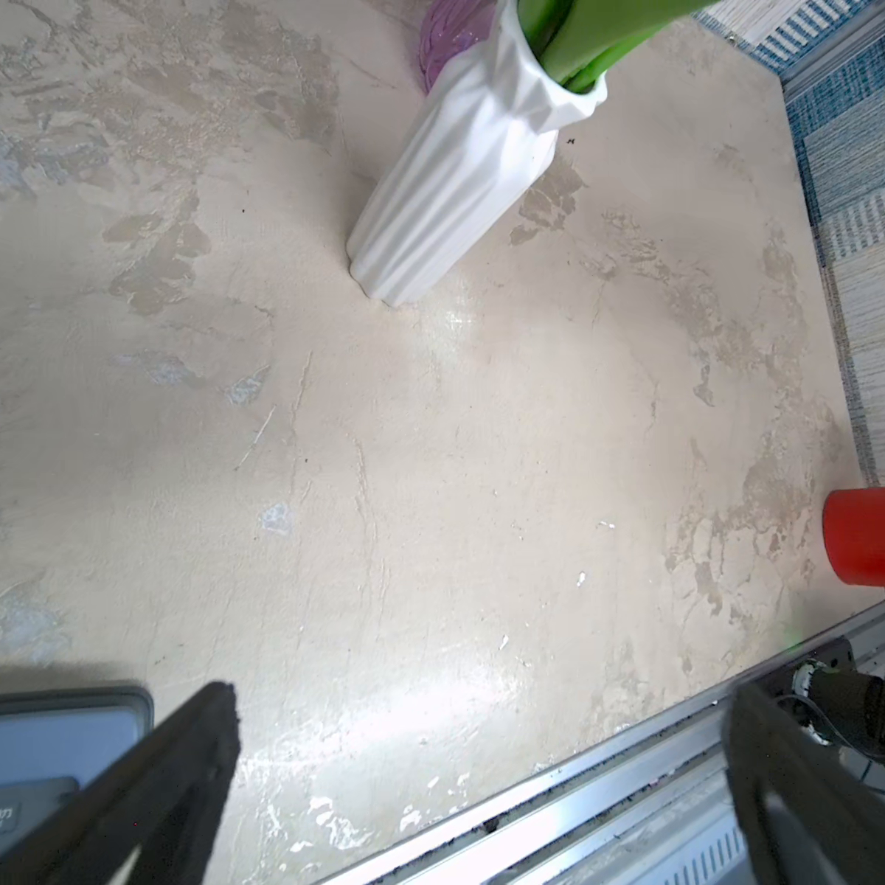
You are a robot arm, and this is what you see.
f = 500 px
How should I move — left/right, up/down — so the gripper aims at the white vase? Left by 0.004 m; up by 0.091 m
how far in front of the tool tip is the white vase, along the approach 0.173 m
